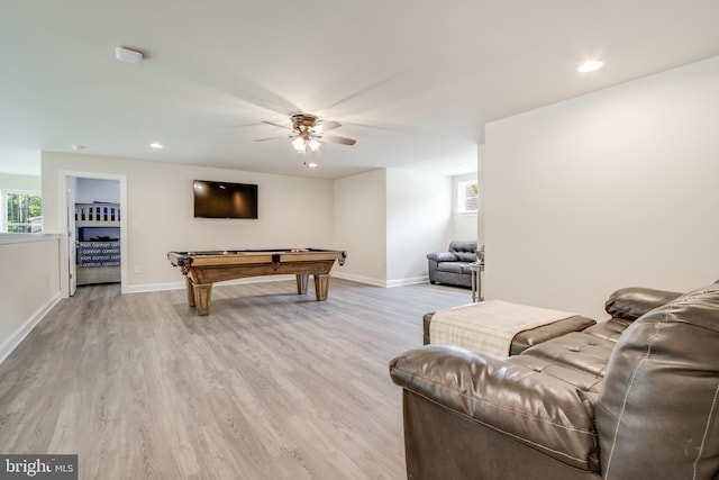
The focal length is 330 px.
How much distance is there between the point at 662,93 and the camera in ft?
8.75

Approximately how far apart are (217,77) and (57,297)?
4.75 m

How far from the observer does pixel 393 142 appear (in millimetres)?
4680

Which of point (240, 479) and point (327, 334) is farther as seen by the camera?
point (327, 334)

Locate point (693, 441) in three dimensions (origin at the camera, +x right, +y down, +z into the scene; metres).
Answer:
(0.62, 0.37, 0.62)

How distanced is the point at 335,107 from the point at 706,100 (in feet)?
9.82

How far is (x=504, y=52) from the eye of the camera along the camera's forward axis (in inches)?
92.7

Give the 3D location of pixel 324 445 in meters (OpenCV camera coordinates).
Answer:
(-0.18, 1.04, 1.68)

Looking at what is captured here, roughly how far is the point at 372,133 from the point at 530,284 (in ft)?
8.45

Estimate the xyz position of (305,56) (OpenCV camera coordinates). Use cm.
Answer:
(-40, -134, 242)

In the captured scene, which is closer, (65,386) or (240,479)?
(240,479)

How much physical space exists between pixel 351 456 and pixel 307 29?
8.03ft

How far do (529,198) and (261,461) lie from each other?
3329 mm

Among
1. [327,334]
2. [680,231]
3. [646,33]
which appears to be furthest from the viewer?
[327,334]

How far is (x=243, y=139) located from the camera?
4570mm

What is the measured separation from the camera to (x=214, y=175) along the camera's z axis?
6551mm

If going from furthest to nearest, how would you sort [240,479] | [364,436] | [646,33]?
[646,33], [364,436], [240,479]

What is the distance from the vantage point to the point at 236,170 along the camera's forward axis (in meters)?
6.79

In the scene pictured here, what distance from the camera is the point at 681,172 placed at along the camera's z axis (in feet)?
8.52

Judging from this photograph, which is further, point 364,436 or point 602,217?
point 602,217

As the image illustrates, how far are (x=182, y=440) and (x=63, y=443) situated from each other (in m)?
0.58

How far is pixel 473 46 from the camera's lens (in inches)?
89.8

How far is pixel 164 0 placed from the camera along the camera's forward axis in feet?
5.98
